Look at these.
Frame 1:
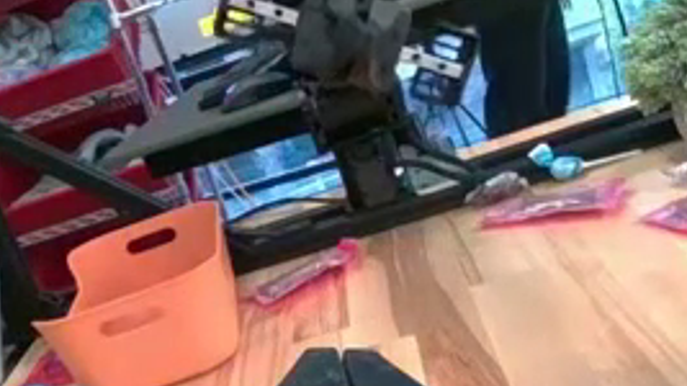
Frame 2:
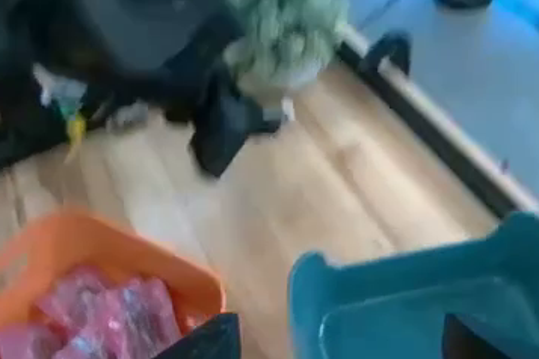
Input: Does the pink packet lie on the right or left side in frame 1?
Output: Right.
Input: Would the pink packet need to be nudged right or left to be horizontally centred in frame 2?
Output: Right.
